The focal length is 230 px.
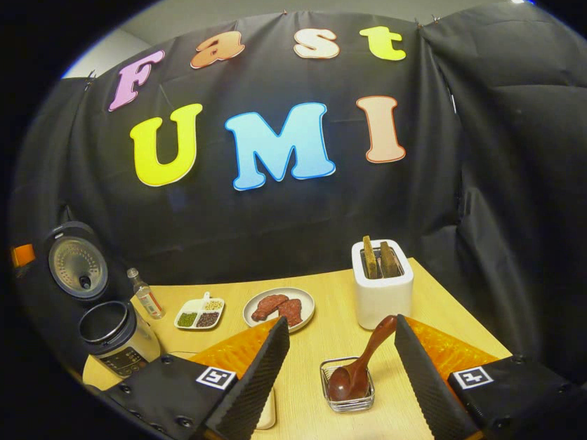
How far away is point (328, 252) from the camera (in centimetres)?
83.8

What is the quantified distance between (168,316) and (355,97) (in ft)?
3.65

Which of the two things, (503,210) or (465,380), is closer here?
(465,380)

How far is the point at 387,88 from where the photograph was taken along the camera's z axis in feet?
2.37

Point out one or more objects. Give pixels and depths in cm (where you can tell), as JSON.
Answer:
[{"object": "white toaster", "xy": [383, 288], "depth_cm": 39.4}, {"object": "wire chopstick holder", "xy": [352, 405]}, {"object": "small divided dish", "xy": [200, 312], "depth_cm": 59.8}, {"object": "pale container", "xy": [267, 408]}, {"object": "small bottle", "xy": [147, 295]}]

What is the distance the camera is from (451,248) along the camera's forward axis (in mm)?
788

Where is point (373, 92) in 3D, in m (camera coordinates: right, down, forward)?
(0.288, -0.591, 0.723)

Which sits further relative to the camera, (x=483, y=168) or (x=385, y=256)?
(x=483, y=168)

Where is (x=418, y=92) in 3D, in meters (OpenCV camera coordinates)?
(0.507, -0.658, 0.729)

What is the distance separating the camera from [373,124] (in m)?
0.75

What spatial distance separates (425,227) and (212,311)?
89.7cm

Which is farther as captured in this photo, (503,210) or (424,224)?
(424,224)

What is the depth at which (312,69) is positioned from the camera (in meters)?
0.68

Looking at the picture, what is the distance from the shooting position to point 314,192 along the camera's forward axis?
0.79 meters

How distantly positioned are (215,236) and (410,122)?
932mm

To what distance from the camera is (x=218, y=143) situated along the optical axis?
72.2cm

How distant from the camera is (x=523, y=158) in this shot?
1.404 ft

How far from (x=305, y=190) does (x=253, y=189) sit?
18.5 centimetres
